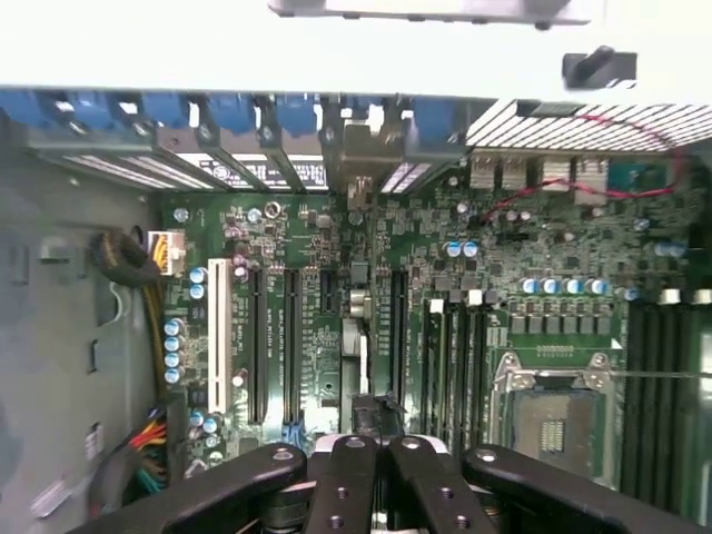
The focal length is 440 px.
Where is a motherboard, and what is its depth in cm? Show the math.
Location: (471, 303)
Edge pixels: (166, 313), (633, 325)
Apparent size = sqrt((633 - 166)^2 + (325 - 313)^2) = 467 px
Actual size: about 27.7 cm
Distance = focal length * actual size / apparent size = 440 * 27.7 / 467 = 26.1 cm
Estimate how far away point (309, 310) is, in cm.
25.5
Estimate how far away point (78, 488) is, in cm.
18.4
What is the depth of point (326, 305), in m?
0.252
